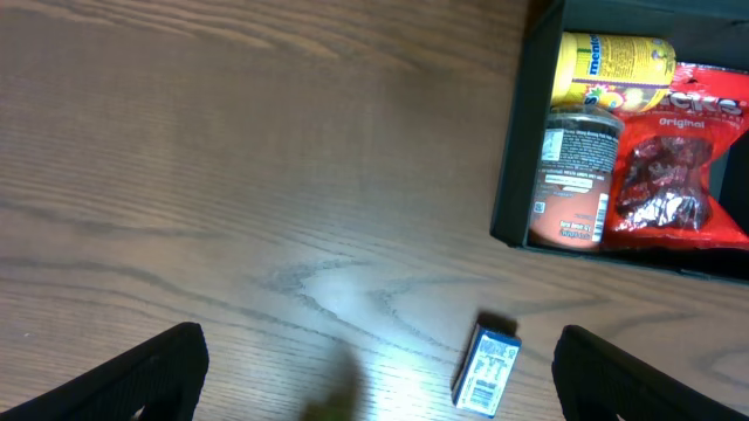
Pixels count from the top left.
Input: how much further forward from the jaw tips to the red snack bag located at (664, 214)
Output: 7.7 in
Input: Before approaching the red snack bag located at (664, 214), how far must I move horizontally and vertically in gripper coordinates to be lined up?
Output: 8.9 in right / 2.4 in down
